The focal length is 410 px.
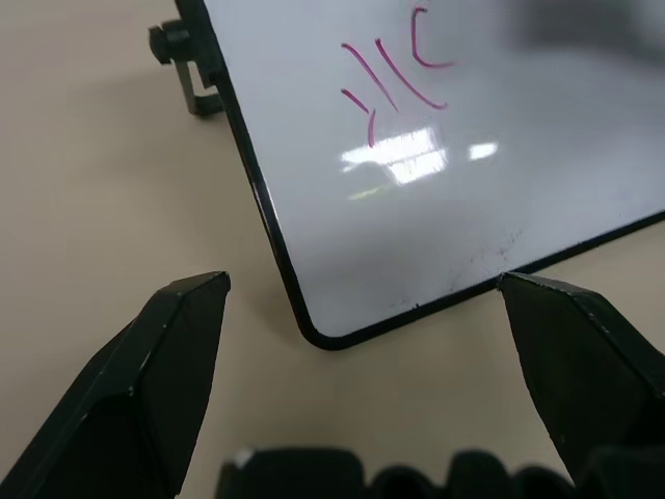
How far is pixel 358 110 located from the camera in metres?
0.15

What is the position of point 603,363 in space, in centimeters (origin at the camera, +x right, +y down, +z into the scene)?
(4.5, 1.9, 6.7)

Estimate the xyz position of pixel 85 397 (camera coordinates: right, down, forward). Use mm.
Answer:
(-35, 21, 58)

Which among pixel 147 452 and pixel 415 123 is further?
pixel 415 123

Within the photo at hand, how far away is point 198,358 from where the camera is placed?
0.08 m

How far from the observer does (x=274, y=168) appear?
145 millimetres

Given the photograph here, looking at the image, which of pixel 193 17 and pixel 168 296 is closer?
pixel 168 296

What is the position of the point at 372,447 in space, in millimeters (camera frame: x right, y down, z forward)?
(13, 62, 128)

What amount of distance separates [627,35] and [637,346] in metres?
0.18

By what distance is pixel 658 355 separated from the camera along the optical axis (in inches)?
2.50

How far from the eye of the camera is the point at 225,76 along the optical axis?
0.14 metres

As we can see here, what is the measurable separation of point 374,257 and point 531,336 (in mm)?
71

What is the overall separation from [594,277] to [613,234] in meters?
0.02

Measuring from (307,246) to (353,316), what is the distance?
0.03 meters

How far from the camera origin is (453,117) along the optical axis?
161 millimetres

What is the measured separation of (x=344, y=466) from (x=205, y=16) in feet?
0.48

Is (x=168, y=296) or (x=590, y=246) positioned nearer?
(x=168, y=296)

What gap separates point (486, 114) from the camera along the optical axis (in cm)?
16.4

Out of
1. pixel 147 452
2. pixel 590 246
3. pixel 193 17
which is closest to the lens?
pixel 147 452

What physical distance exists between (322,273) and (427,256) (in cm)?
4.1

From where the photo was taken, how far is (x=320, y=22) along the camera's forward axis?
15.0 centimetres

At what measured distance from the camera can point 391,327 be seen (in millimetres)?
152

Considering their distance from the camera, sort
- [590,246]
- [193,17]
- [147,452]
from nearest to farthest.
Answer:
[147,452]
[193,17]
[590,246]
